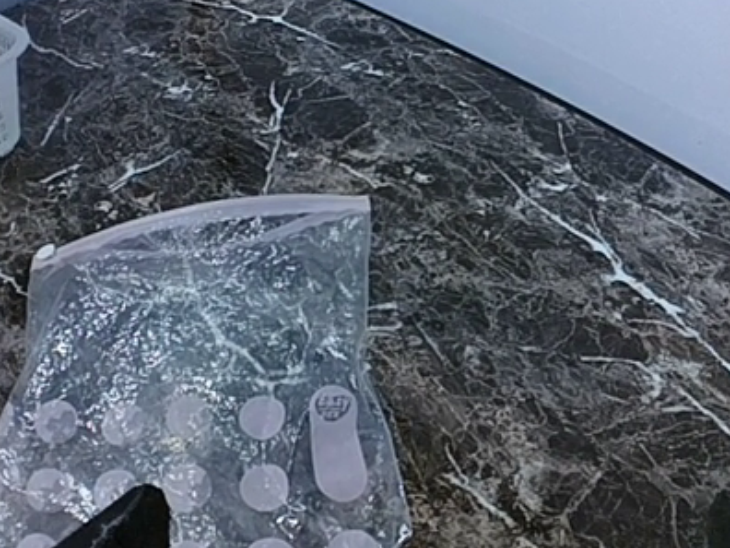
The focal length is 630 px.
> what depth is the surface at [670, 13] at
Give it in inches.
approx. 18 inches
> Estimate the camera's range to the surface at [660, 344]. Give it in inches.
approx. 15 inches
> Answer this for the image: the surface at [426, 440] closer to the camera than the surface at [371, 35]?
yep
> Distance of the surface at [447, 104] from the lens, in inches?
approx. 22 inches
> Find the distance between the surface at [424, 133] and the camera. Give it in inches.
approx. 21 inches
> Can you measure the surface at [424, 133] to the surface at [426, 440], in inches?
approx. 11 inches
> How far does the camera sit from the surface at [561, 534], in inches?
approx. 12 inches
